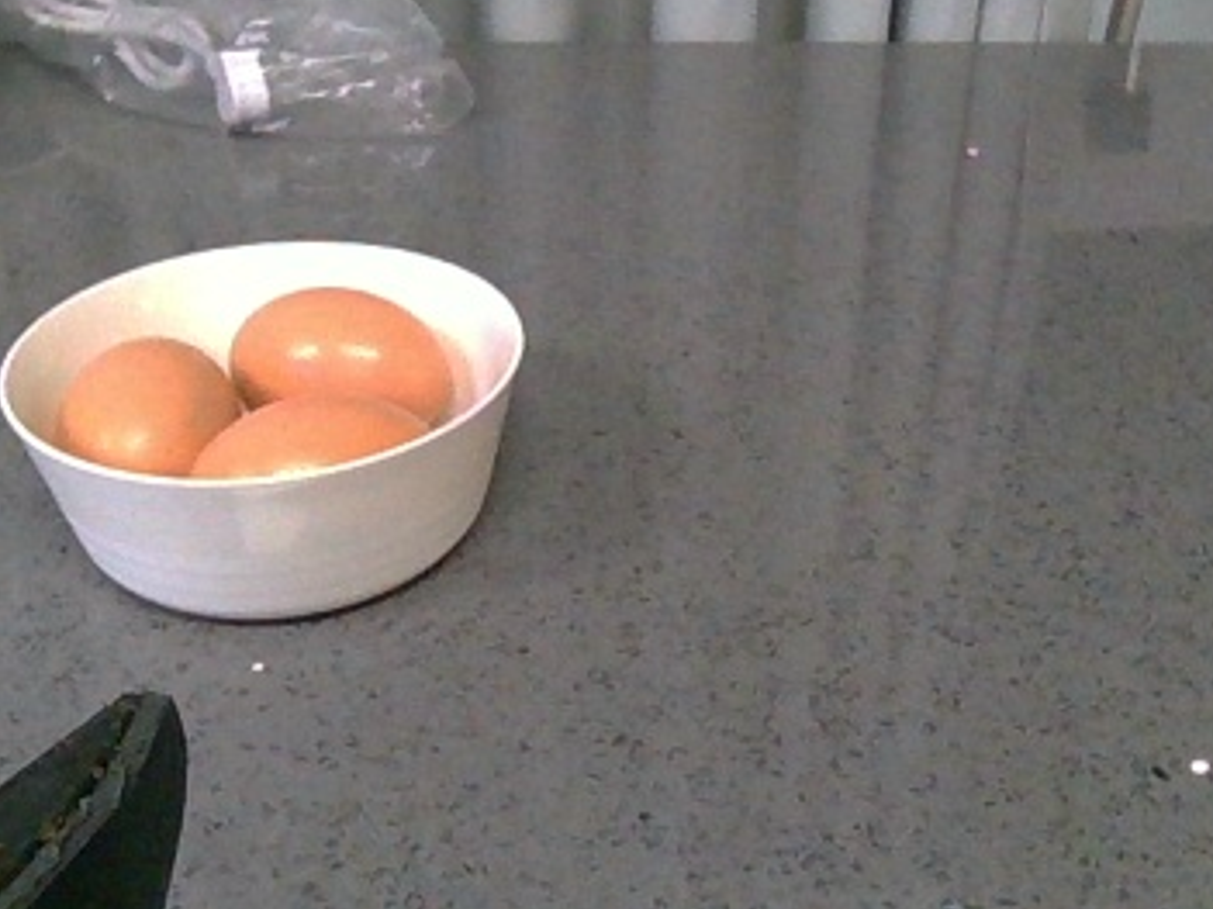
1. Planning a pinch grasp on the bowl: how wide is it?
107mm
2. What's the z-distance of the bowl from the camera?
288mm
